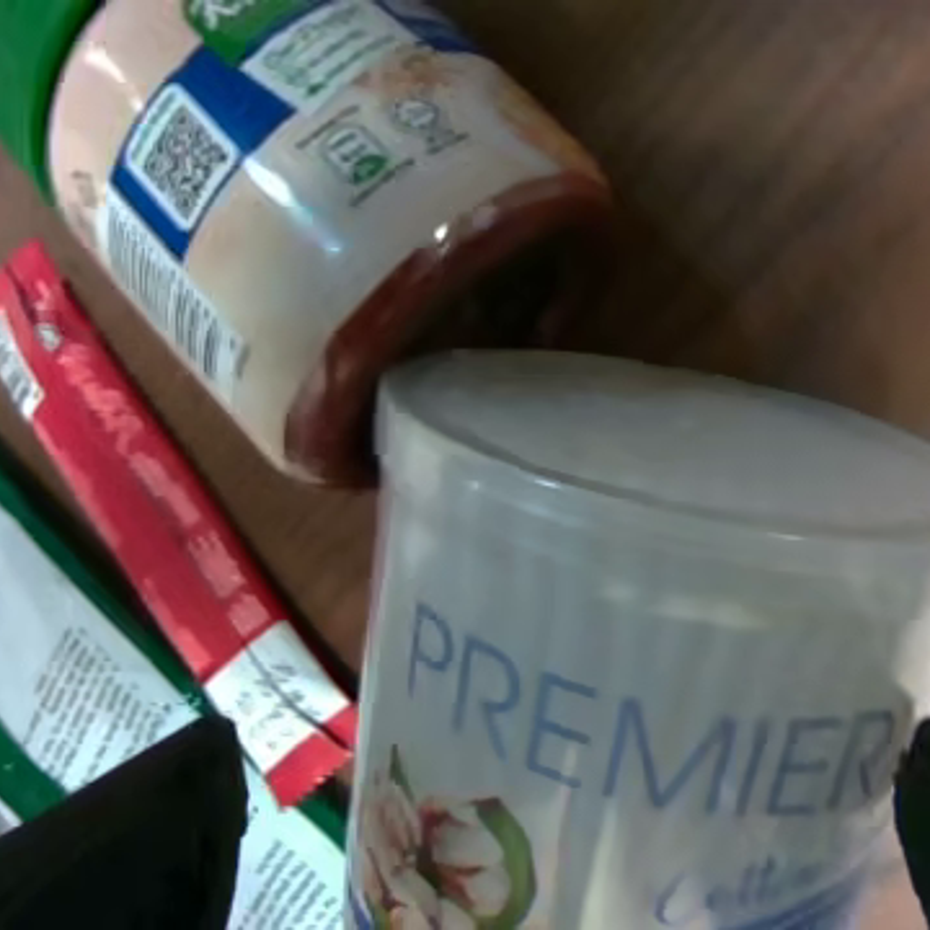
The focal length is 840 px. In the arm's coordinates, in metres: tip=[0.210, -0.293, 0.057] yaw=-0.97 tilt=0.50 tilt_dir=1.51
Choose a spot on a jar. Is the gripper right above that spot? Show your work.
Jar: pixel (277, 182)
Going straight down, the gripper lands at: (558, 763)
Offset right in the picture ≈ -0.035 m
Offset up in the picture ≈ 0.065 m
Picture right, in the arm's axes = (cos(yaw), sin(yaw)) = (cos(-0.97), sin(-0.97)) = (0.565, -0.825)
Picture up, in the arm's axes = (-sin(yaw), cos(yaw)) = (0.825, 0.565)
Move = offset right * picture right + offset up * picture up = -0.035 * (0.565, -0.825) + 0.065 * (0.825, 0.565) = (0.034, 0.066) m
Target = tip + move = (0.210, -0.293) + (0.034, 0.066) = (0.244, -0.227) m
Distance to move = sqrt(0.034^2 + 0.066^2) = 0.074 m
Lined up (within 0.02 m)? 0.074 >= 0.02, so no
